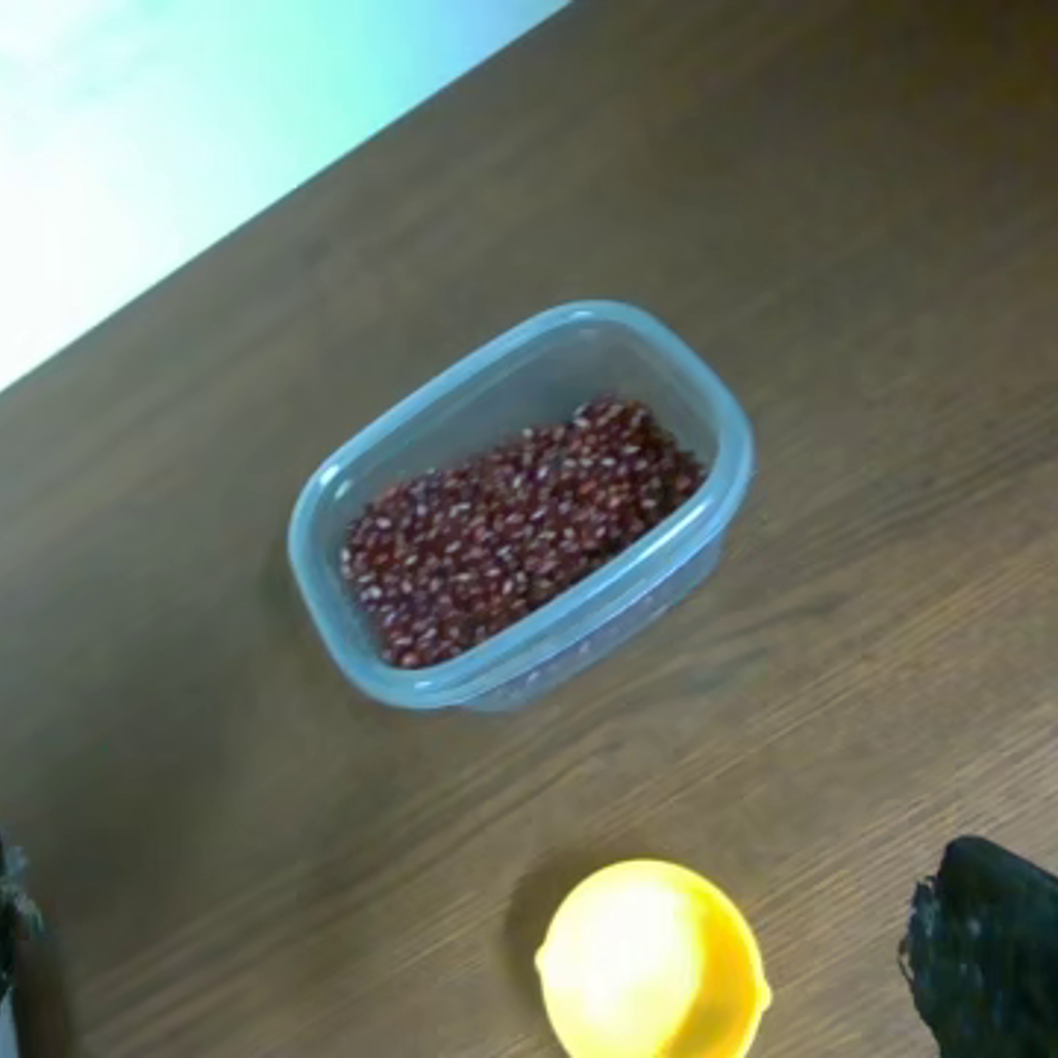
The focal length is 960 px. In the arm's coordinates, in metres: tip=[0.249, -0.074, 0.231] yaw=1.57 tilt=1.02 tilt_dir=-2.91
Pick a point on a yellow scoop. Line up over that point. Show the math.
Yellow scoop: pixel (650, 971)
Going straight down, the gripper lands at: (753, 1031)
Gap right in the picture: about -0.029 m
Gap up in the picture: about 0.017 m
Picture right, in the arm's axes = (cos(yaw), sin(yaw)) = (cos(1.57), sin(1.57)) = (0.001, 1.000)
Picture up, in the arm's axes = (-sin(yaw), cos(yaw)) = (-1.000, 0.001)
Move = gap right * picture right + gap up * picture up = -0.029 * (0.001, 1.000) + 0.017 * (-1.000, 0.001) = (-0.017, -0.029) m
Target = tip + move = (0.249, -0.074) + (-0.017, -0.029) = (0.232, -0.103) m
Distance to move = sqrt((-0.017)^2 + (-0.029)^2) = 0.034 m
Lined up to begin with (within 0.02 m)? 0.034 >= 0.02, so no
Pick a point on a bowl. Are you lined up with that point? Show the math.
Bowl: pixel (592, 348)
Going straight down, the gripper lands at: (753, 1031)
Gap right in the picture: about -0.024 m
Gap up in the picture: about 0.230 m
Picture right, in the arm's axes = (cos(yaw), sin(yaw)) = (cos(1.57), sin(1.57)) = (0.001, 1.000)
Picture up, in the arm's axes = (-sin(yaw), cos(yaw)) = (-1.000, 0.001)
Move = gap right * picture right + gap up * picture up = -0.024 * (0.001, 1.000) + 0.230 * (-1.000, 0.001) = (-0.230, -0.024) m
Target = tip + move = (0.249, -0.074) + (-0.230, -0.024) = (0.019, -0.098) m
Distance to move = sqrt((-0.230)^2 + (-0.024)^2) = 0.231 m
Lined up (within 0.02 m)? 0.231 >= 0.02, so no
